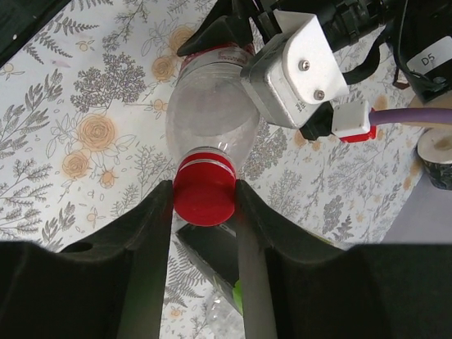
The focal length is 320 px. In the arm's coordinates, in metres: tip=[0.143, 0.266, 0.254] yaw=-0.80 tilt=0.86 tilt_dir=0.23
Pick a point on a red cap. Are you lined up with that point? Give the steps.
Red cap: pixel (205, 178)
Where the gripper would land if lowered straight down: (203, 187)
Error right in the image ≈ -0.001 m
Error up in the image ≈ 0.006 m
Image right, in the arm's axes = (cos(yaw), sin(yaw)) = (cos(-0.80), sin(-0.80)) = (0.697, -0.717)
Image up, in the arm's axes = (-sin(yaw), cos(yaw)) = (0.717, 0.697)
Move = error right × image right + error up × image up = -0.001 × (0.697, -0.717) + 0.006 × (0.717, 0.697) = (0.004, 0.005) m
Goal = tip + move = (0.143, 0.266) + (0.004, 0.005) = (0.147, 0.271) m
Distance to move = √(0.004² + 0.005²) = 0.006 m
Lined up (within 0.02 m)? 0.006 < 0.02, so yes
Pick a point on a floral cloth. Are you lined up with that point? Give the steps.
Floral cloth: pixel (56, 150)
Where the gripper would land if lowered straight down: (203, 187)
Error right in the image ≈ -0.041 m
Error up in the image ≈ -0.016 m, after correcting for the viewing angle (in raw pixels, the point is above the landing spot)
Image right, in the arm's axes = (cos(yaw), sin(yaw)) = (cos(-0.80), sin(-0.80)) = (0.697, -0.717)
Image up, in the arm's axes = (-sin(yaw), cos(yaw)) = (0.717, 0.697)
Move = error right × image right + error up × image up = -0.041 × (0.697, -0.717) + (-0.016) × (0.717, 0.697) = (-0.040, 0.018) m
Goal = tip + move = (0.143, 0.266) + (-0.040, 0.018) = (0.103, 0.284) m
Distance to move = √((-0.040)² + 0.018²) = 0.044 m
Lined up (within 0.02 m)? 0.044 ≥ 0.02, so no
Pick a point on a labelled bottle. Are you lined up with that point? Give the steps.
Labelled bottle: pixel (212, 117)
Where the gripper would land if lowered straight down: (203, 187)
Error right in the image ≈ 0.028 m
Error up in the image ≈ 0.029 m
Image right, in the arm's axes = (cos(yaw), sin(yaw)) = (cos(-0.80), sin(-0.80)) = (0.697, -0.717)
Image up, in the arm's axes = (-sin(yaw), cos(yaw)) = (0.717, 0.697)
Move = error right × image right + error up × image up = 0.028 × (0.697, -0.717) + 0.029 × (0.717, 0.697) = (0.040, 0.000) m
Goal = tip + move = (0.143, 0.266) + (0.040, 0.000) = (0.183, 0.266) m
Distance to move = √(0.040² + 0.000²) = 0.040 m
Lined up (within 0.02 m)? 0.040 ≥ 0.02, so no
